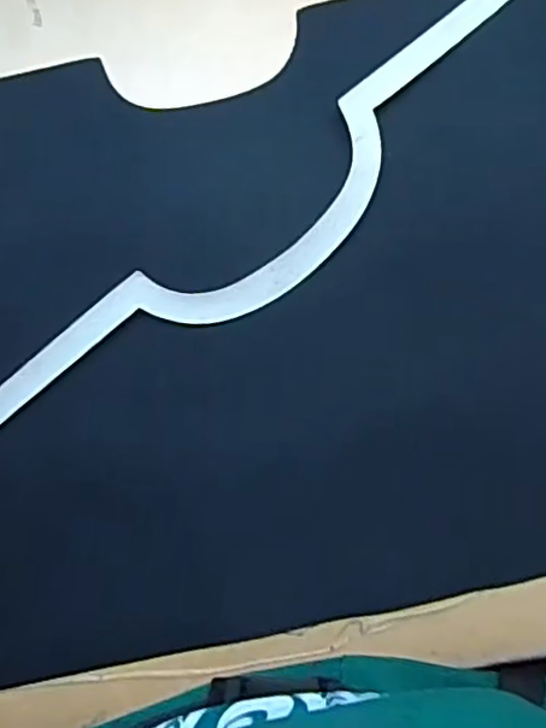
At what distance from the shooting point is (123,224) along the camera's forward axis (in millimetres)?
363

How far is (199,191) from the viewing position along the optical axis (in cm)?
36.2

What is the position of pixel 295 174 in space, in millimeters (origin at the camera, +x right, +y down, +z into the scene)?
(12, -99, 357)

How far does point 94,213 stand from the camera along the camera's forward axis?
0.365 metres

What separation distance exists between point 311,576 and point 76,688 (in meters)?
0.123

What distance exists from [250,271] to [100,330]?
8.1 centimetres

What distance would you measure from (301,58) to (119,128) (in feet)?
0.341

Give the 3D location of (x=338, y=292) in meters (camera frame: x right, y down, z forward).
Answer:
(0.032, -0.038, 0.356)

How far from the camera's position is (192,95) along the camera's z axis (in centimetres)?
36.3

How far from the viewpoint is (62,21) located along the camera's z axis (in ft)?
1.202

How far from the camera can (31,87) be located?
37.0cm

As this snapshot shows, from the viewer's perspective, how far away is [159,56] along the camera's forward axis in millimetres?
363

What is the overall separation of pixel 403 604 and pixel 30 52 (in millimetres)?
342

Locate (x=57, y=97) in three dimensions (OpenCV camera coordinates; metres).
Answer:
(-0.118, -0.147, 0.369)

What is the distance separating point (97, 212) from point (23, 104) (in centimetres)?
7.6

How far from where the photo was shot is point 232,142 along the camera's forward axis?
362mm

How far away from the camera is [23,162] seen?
14.54 inches

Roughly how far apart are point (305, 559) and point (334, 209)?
17.1 cm
